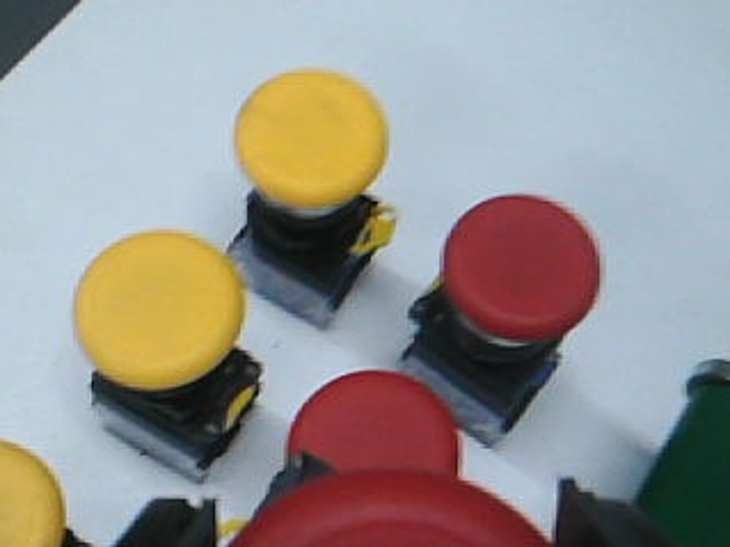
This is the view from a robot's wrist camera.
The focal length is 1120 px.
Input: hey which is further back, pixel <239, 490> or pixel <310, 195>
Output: pixel <239, 490>
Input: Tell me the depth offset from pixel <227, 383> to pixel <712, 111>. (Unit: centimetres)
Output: 9.7
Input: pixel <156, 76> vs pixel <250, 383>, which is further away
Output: pixel <156, 76>
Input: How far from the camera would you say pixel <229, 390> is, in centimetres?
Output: 28.2
